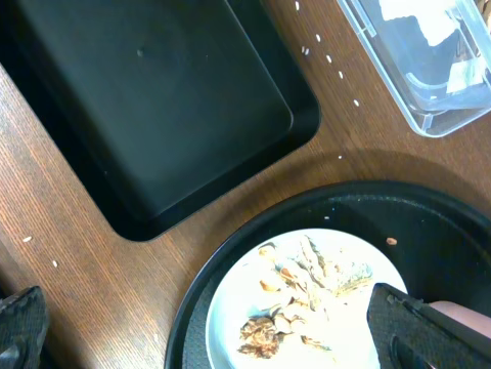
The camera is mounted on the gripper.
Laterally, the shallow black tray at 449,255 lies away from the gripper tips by 22.9 centimetres right.
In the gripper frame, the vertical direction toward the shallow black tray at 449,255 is down.
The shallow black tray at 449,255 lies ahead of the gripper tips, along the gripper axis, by 18.3 centimetres.
